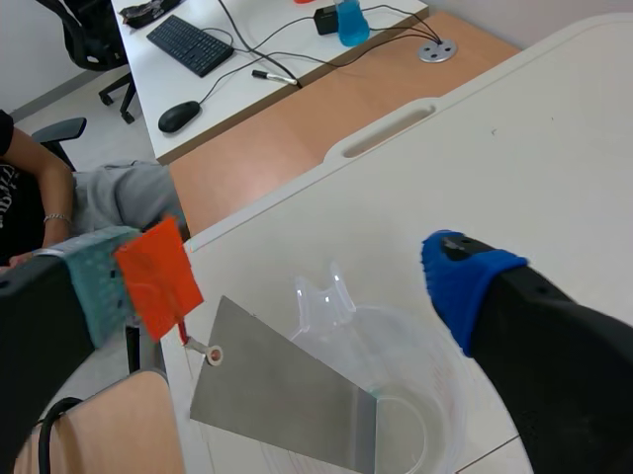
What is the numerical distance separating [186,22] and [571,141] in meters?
1.178

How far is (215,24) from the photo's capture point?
1117mm

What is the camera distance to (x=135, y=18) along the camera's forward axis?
126.1 cm

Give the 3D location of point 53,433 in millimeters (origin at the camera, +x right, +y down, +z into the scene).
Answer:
(-375, 278, 534)

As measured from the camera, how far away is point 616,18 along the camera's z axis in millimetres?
377

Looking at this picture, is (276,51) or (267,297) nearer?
(267,297)

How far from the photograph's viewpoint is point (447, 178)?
0.333 metres

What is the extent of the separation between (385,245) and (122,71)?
3.202 m

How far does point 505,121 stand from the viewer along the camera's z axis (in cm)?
34.8

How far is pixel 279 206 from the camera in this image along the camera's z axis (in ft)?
1.203

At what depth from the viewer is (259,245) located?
34.9cm

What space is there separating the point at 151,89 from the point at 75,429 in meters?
0.823

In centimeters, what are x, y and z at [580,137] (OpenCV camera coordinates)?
(21.5, -8.1, 31.8)

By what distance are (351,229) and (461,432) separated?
170 mm

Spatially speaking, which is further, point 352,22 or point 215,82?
point 215,82

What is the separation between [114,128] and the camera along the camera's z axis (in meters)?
2.441

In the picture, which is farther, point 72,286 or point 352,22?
point 352,22
